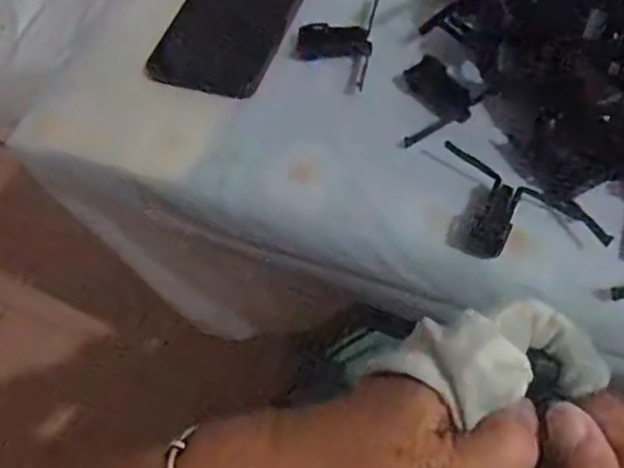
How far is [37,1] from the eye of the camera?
96.4 centimetres

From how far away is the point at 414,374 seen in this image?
0.24 m

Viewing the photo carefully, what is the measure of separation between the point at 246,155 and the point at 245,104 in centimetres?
3.9

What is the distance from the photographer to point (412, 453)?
9.09 inches

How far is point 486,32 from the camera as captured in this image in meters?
0.40

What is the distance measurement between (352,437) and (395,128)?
21.1 centimetres

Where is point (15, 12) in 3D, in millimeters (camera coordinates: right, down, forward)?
(-413, -313, 940)

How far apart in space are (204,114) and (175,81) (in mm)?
34

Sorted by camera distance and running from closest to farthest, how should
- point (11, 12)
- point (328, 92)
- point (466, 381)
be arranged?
point (466, 381) < point (328, 92) < point (11, 12)

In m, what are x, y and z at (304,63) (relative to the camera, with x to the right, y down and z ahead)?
(-0.003, -0.111, 0.424)

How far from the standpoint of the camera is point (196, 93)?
1.388 ft

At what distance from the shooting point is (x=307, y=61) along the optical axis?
16.71 inches

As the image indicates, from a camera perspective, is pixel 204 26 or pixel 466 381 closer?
pixel 466 381

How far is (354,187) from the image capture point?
384 mm

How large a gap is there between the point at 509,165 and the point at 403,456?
20.5cm

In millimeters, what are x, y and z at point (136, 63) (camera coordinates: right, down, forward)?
(-115, -113, 439)

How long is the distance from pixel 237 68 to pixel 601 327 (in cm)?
27.1

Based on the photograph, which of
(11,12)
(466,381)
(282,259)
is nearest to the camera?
(466,381)

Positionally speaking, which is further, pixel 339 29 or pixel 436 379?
pixel 339 29

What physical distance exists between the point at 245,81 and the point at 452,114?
0.445 feet

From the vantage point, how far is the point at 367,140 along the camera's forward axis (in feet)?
1.29

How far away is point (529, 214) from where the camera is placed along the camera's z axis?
1.156 ft
